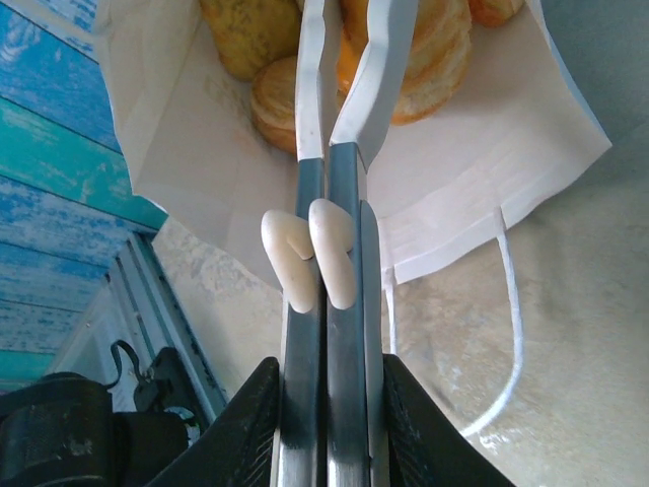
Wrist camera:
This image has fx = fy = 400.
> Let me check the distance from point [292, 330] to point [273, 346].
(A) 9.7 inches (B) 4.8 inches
A
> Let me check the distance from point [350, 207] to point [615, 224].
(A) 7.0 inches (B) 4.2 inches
A
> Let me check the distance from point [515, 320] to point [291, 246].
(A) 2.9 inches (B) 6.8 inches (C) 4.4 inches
B
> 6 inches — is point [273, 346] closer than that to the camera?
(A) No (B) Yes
A
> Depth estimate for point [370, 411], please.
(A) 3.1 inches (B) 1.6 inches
A
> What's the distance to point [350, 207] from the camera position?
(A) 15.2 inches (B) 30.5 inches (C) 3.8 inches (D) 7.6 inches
C
